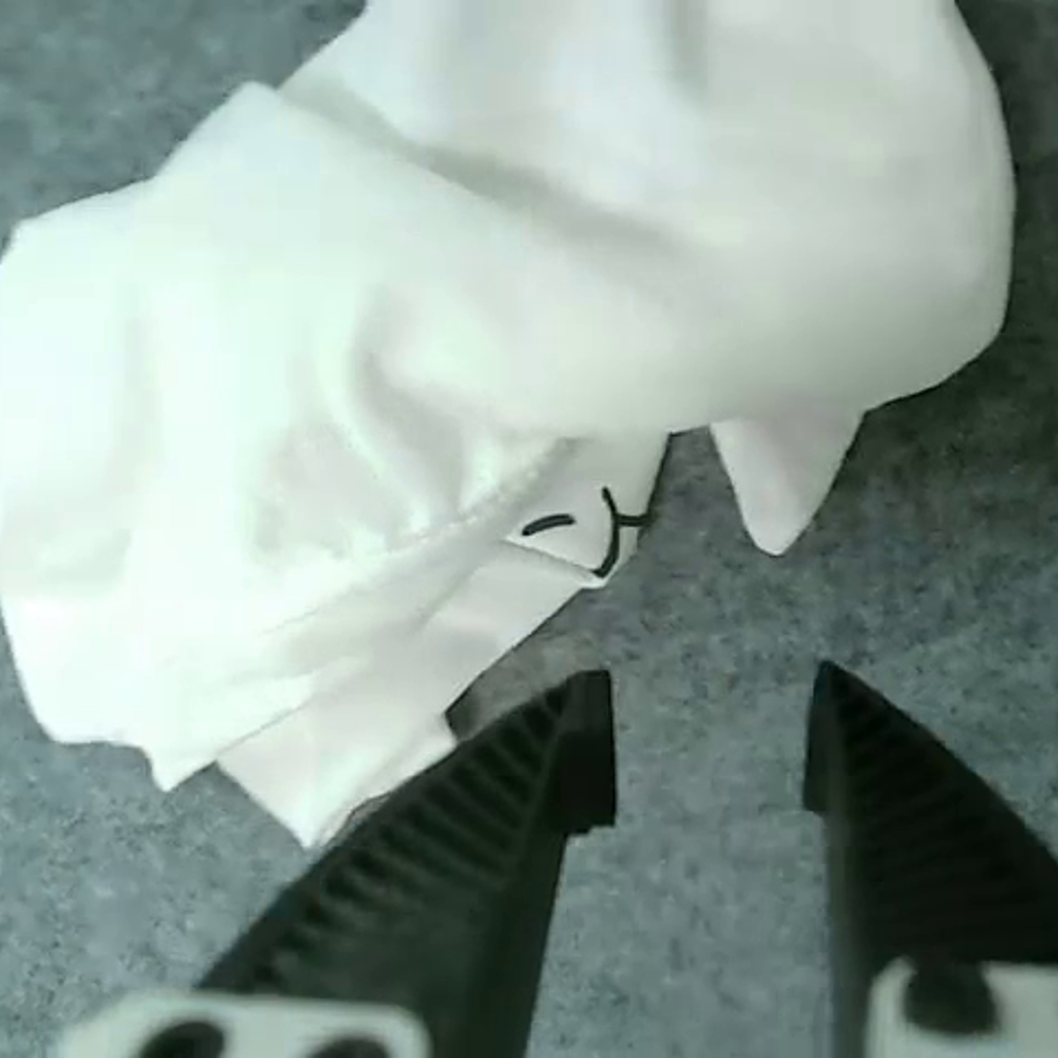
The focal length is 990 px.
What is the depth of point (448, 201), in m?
0.150
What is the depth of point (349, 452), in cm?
16.1
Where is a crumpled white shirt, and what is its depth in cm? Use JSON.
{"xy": [477, 309], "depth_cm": 14.9}
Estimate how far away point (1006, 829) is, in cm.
9.9
